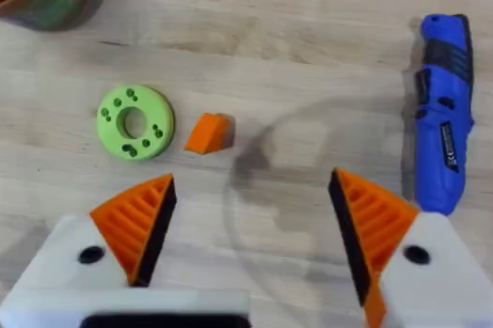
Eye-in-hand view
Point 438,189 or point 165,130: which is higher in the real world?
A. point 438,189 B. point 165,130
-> A
